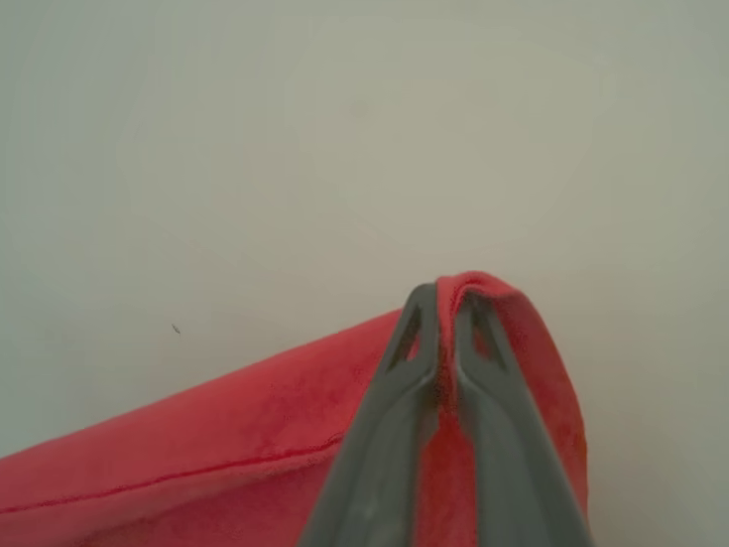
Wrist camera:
<question>please estimate depth for the point at column 64, row 181
I need it in mm.</question>
<answer>Maybe 373 mm.</answer>
<question>What depth does the camera see the point at column 699, row 42 at (mm)?</question>
<answer>The depth is 206 mm.</answer>
<question>From this vantage point, how far off is the point at column 128, row 183 (mm)?</question>
<answer>Approximately 355 mm.</answer>
<question>What's the spatial distance between the point at column 609, row 20 and the point at column 31, row 9 (mm)?</question>
<answer>Close to 369 mm.</answer>
<question>What's the camera's distance to the point at column 167, row 54 (mm)?</question>
<answer>It's 324 mm away.</answer>
<question>How far apart, point to point, are the point at column 64, row 181 and the point at column 128, row 183 (mm)?</question>
<answer>52 mm or so.</answer>
<question>Which one is farther, camera-wise: the point at column 31, row 9 or the point at column 609, row 20?</question>
<answer>The point at column 31, row 9, it's more distant.</answer>
